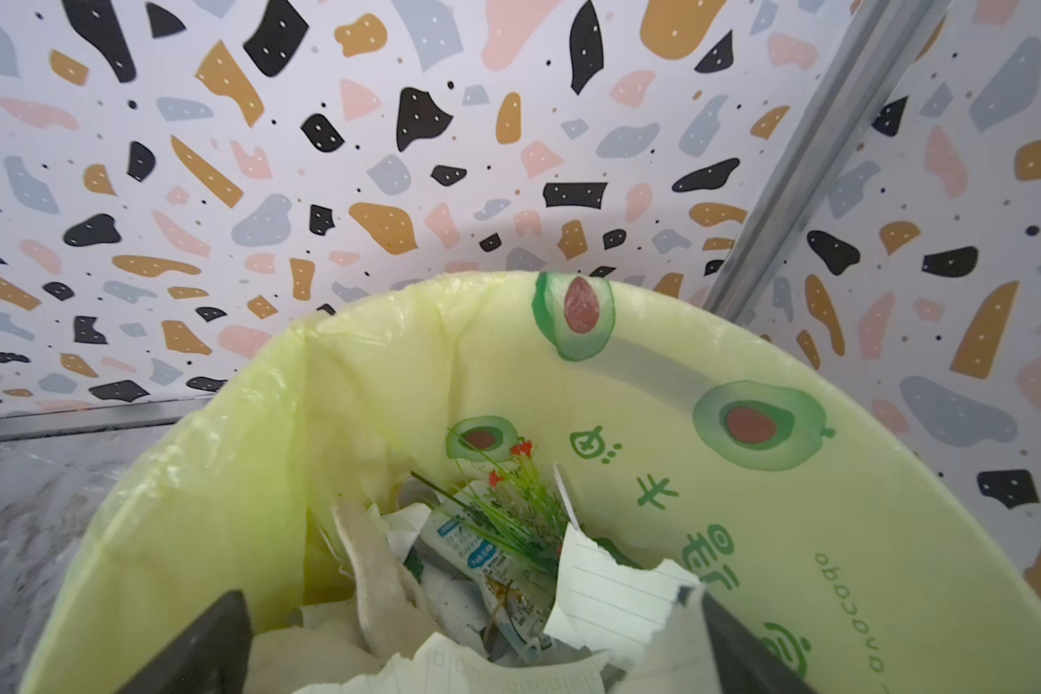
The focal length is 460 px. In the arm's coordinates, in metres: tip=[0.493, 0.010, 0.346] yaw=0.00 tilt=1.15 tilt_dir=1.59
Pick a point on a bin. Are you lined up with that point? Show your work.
Bin: at (728, 466)
Where the gripper would land if lowered straight down: (478, 682)
Error right in the image ≈ 0.104 m
Error up in the image ≈ 0.065 m
Image right, in the arm's axes = (cos(yaw), sin(yaw)) = (cos(0.00), sin(0.00)) = (1.000, 0.000)
Image up, in the arm's axes = (-sin(yaw), cos(yaw)) = (0.000, 1.000)
Move = error right × image right + error up × image up = 0.104 × (1.000, 0.000) + 0.065 × (0.000, 1.000) = (0.104, 0.065) m
New position = tip + move = (0.493, 0.010) + (0.104, 0.065) = (0.597, 0.075) m
Length of the move = √(0.104² + 0.065²) = 0.123 m
Lined up (within 0.02 m)? 0.123 ≥ 0.02, so no
